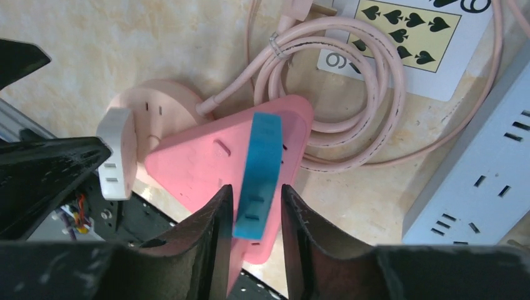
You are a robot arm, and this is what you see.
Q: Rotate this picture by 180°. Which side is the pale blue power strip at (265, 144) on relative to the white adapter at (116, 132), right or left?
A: Left.
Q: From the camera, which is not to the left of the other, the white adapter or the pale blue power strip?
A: The pale blue power strip.
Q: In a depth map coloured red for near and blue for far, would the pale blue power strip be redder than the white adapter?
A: Yes.
